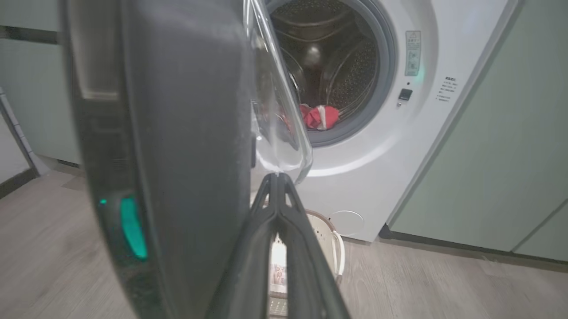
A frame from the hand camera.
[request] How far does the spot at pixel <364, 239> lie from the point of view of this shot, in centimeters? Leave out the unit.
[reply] 72.6
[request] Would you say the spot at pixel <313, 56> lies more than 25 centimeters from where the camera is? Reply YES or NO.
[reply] YES
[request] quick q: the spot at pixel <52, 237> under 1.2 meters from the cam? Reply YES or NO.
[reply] YES
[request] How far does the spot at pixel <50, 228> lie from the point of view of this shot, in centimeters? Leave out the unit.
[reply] 63.2
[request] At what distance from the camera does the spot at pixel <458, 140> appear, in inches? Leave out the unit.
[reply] 19.9
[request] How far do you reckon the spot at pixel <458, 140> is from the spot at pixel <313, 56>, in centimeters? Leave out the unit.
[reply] 39.7
